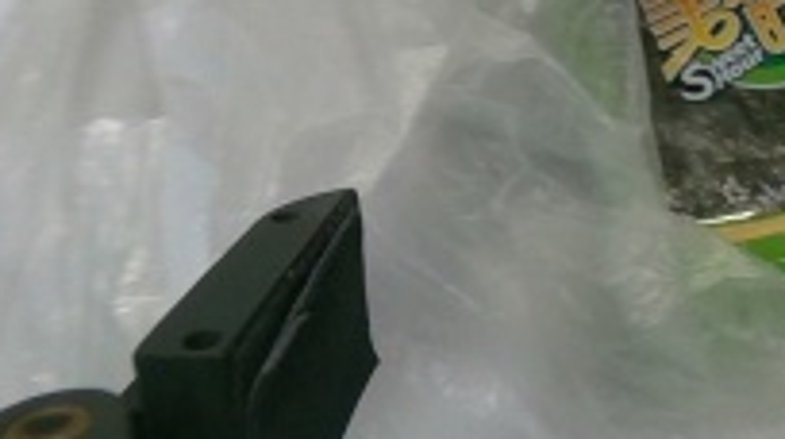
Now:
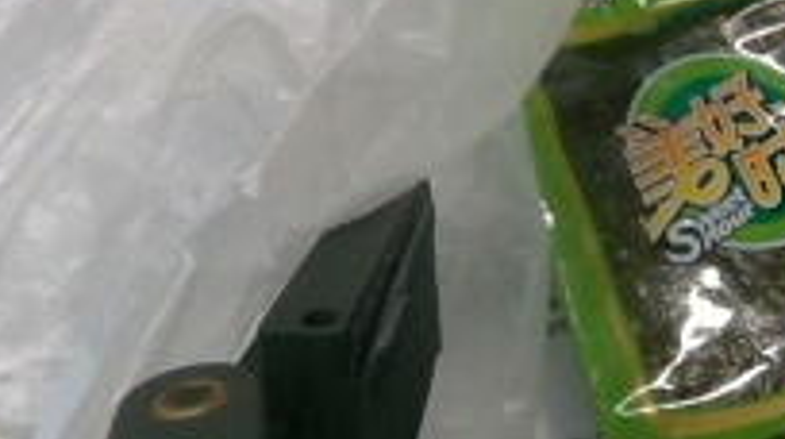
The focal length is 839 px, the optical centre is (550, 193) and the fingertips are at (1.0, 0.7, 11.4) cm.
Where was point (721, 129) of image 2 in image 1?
out of view
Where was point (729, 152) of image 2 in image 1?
[740, 4]
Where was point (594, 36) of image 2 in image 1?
out of view
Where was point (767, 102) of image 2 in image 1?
out of view
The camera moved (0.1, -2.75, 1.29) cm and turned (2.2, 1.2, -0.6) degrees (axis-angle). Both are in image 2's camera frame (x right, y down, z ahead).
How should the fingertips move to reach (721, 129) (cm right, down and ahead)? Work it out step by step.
In image 1: out of view, so can't triangulate
Estimated depth: about 18.9 cm
Right of the camera = (x - centre x) * depth / focal length = (721 - 550) * 18.9 / 839 = 3.9 cm
Down from the camera = (y - centre y) * depth / focal length = (129 - 193) * 18.9 / 839 = -1.4 cm
From the fingertips = (right, down, depth) - fingertips = (3.9, -1.4, 18.9) - (1.0, 0.7, 11.4) = (2.9, -2.1, 7.5) cm
If I closed now, would that point be between the fingertips? no
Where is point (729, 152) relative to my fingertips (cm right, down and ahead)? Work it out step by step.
In image 1: (740, 4)
Lens distortion: small
Corrected for the turn = (740, 4) rotated by (-2.2, -1.2, 0.6) degrees = (722, 40)
Parallax in y = 40 - 152 = -112 px
Pixels from centre = 40 - 193 = -153 px
Depth = (focal length * move down - pixels from centre * move ahead) / parallax = (839 * (-2.75) - (-153) * 1.29) / (-112) = (-2307.25 - (-197.37)) / (-112) = -2109.88 / (-112) = 18.8 cm
Right of the camera = (x - centre x) * depth / focal length = (729 - 550) * 18.8 / 839 = 4.0 cm
Down from the camera = (y - centre y) * depth / focal length = (152 - 193) * 18.8 / 839 = -0.9 cm
From the fingertips = (right, down, depth) - fingertips = (4.0, -0.9, 18.8) - (1.0, 0.7, 11.4) = (3.0, -1.6, 7.4) cm
If I closed now, would that point be between the fingertips? no
